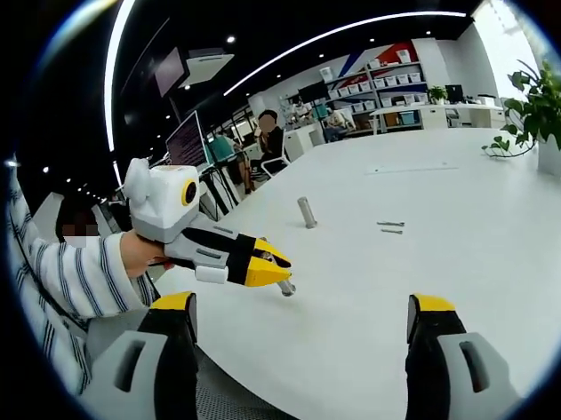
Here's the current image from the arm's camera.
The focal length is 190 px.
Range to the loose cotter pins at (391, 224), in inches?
about 11.2 inches
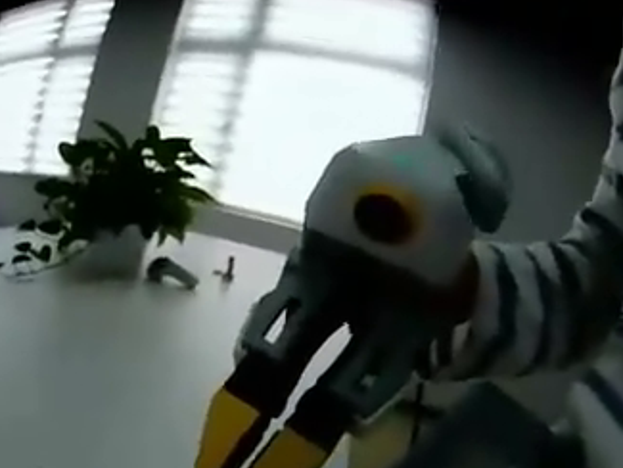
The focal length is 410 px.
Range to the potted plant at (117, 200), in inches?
about 32.3 inches
